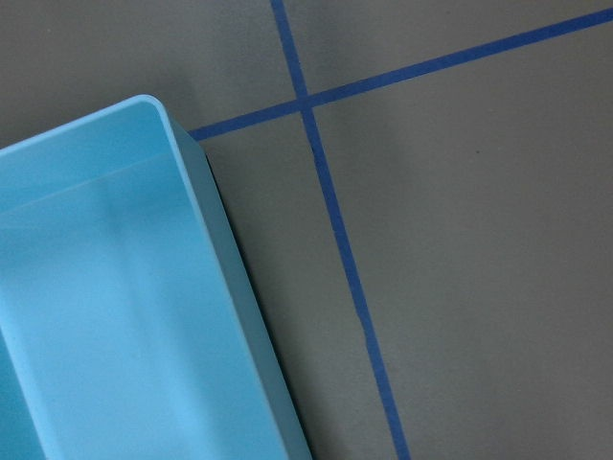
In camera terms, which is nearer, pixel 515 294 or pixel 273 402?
pixel 273 402

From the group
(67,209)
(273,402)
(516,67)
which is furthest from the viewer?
(67,209)

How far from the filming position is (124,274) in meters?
0.376

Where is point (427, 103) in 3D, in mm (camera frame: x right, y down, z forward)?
(98, -101, 359)

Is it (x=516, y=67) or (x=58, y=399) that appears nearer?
(x=516, y=67)

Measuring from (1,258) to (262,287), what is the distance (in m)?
0.229

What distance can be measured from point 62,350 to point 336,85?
1.063ft

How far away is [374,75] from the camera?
36.2 centimetres

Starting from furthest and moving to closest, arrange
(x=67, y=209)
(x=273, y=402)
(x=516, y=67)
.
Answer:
(x=67, y=209) → (x=516, y=67) → (x=273, y=402)

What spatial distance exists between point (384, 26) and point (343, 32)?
0.034 metres

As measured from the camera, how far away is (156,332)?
1.229ft

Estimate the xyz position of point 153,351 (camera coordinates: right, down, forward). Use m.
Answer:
(-0.130, 0.104, 0.375)

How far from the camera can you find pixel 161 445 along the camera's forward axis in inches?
14.82

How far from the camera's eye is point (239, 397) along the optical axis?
0.370 metres

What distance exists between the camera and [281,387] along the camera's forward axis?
335mm

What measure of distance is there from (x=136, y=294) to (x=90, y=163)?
0.374 ft

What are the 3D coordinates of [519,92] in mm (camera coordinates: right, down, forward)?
(171, -109, 355)

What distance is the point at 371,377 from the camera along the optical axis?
0.365m

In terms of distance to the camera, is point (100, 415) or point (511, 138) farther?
point (100, 415)

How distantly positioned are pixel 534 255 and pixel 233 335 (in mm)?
255

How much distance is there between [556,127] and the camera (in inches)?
13.91

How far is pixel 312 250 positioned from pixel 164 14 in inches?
9.25

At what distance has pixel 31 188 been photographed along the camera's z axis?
352mm
